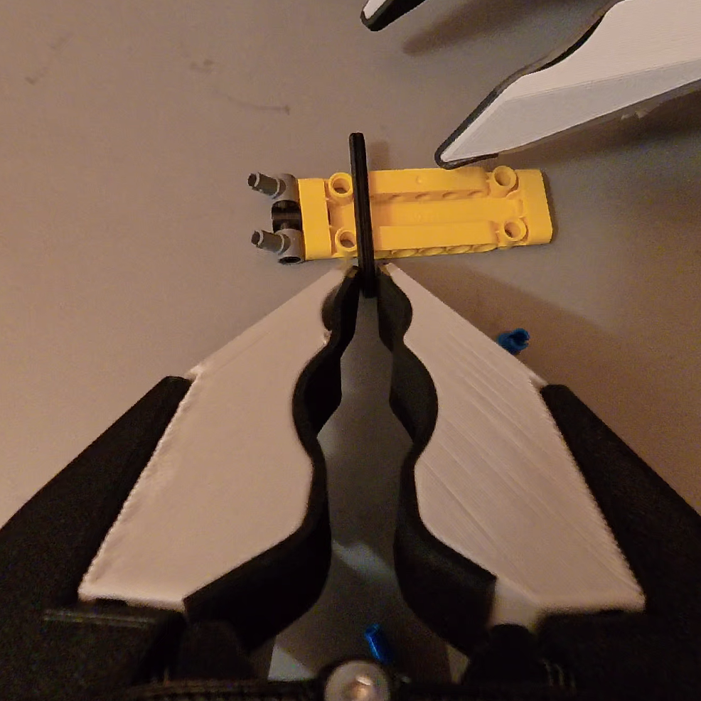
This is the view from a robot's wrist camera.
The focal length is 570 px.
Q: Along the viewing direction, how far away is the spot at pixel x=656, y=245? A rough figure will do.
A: approx. 18 centimeters
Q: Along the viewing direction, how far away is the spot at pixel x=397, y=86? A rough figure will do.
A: approx. 18 centimeters
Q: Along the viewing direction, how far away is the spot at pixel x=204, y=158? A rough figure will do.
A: approx. 16 centimeters
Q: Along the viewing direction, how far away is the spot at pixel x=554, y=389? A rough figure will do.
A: approx. 9 centimeters
